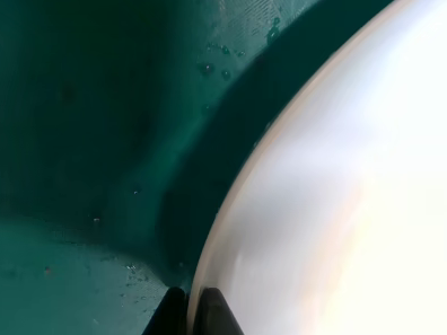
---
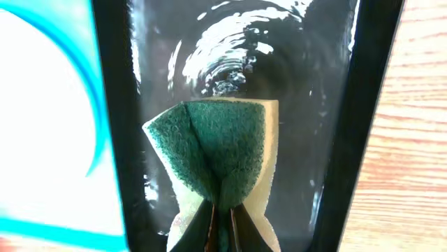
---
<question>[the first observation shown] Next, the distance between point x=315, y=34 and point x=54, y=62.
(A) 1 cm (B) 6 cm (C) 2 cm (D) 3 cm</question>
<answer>(B) 6 cm</answer>
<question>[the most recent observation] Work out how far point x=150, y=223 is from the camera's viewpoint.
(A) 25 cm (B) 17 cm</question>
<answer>(A) 25 cm</answer>
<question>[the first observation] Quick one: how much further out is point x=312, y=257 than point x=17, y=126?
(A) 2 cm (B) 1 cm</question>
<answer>(A) 2 cm</answer>
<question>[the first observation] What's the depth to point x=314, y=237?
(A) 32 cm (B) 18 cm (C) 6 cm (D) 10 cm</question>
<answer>(D) 10 cm</answer>
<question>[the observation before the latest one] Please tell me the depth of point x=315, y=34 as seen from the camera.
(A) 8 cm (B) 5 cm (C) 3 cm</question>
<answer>(A) 8 cm</answer>
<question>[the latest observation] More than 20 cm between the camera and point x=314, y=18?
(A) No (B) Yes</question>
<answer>(A) No</answer>
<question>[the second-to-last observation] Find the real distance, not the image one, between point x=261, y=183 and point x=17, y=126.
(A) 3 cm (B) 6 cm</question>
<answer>(B) 6 cm</answer>
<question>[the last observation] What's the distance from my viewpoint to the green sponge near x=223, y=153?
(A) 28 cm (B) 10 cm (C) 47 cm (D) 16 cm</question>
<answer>(B) 10 cm</answer>
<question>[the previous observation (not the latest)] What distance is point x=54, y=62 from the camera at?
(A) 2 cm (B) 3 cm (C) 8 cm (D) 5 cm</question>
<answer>(C) 8 cm</answer>
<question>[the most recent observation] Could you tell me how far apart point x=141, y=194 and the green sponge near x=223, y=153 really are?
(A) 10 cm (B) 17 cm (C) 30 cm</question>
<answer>(B) 17 cm</answer>
